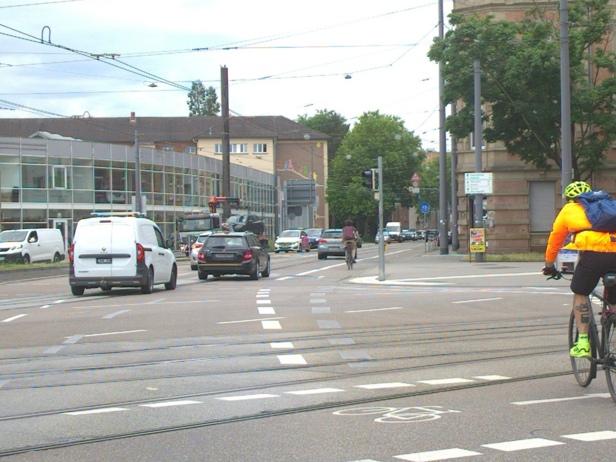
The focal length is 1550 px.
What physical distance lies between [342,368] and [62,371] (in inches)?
108

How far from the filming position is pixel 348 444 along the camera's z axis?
32.8ft

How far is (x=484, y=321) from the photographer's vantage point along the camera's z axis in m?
22.9

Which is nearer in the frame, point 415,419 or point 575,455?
point 575,455

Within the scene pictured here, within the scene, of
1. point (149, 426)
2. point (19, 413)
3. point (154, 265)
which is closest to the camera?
point (149, 426)

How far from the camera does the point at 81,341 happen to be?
63.2 feet

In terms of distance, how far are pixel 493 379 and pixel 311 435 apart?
380 cm

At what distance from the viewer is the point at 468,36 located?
6341 centimetres

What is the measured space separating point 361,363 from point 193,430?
524 centimetres

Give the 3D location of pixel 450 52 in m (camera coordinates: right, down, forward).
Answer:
(5.95, -7.42, 64.82)

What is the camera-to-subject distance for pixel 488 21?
210 feet

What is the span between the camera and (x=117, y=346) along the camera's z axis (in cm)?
1831

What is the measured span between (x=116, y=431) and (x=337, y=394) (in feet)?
8.41

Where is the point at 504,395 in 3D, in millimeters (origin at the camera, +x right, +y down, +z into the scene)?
(1590, 1319, 12546)

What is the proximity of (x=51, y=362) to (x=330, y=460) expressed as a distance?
25.2 ft

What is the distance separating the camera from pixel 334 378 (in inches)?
553

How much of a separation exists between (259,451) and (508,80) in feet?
183

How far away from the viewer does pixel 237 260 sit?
4461cm

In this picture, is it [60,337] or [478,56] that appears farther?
[478,56]

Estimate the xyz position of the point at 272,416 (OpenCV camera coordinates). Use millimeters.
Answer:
(-262, 1354, 11374)

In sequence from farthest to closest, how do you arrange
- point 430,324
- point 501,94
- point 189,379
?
point 501,94, point 430,324, point 189,379

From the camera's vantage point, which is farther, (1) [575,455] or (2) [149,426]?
(2) [149,426]

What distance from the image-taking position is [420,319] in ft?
75.7
